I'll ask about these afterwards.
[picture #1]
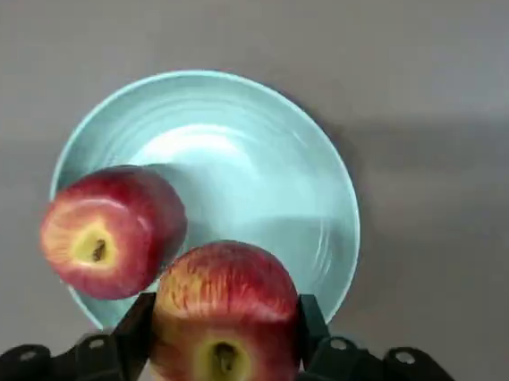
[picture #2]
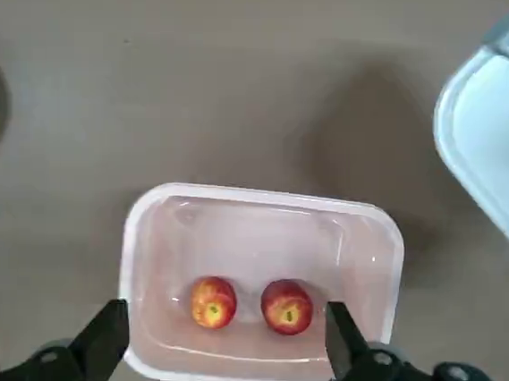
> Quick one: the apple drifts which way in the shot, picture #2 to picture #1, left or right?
left
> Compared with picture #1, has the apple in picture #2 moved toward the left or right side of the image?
right
